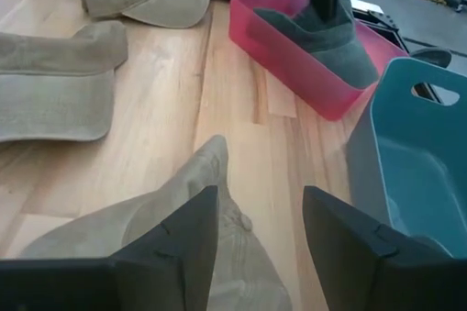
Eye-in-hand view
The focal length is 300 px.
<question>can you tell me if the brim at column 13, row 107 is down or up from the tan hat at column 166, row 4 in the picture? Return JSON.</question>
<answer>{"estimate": "down"}</answer>
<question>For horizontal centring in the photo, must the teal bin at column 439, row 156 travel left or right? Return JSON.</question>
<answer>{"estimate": "left"}</answer>
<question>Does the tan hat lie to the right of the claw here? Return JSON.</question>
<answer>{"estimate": false}</answer>
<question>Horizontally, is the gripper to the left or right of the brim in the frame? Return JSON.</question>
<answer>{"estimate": "right"}</answer>
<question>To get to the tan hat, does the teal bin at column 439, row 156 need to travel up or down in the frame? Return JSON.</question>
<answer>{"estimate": "up"}</answer>
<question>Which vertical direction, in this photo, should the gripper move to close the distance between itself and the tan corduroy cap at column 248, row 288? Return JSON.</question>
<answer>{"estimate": "down"}</answer>
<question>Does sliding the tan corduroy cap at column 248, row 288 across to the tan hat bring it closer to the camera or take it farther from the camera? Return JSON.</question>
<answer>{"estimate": "farther"}</answer>
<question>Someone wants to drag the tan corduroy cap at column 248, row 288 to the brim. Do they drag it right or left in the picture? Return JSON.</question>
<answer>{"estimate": "left"}</answer>
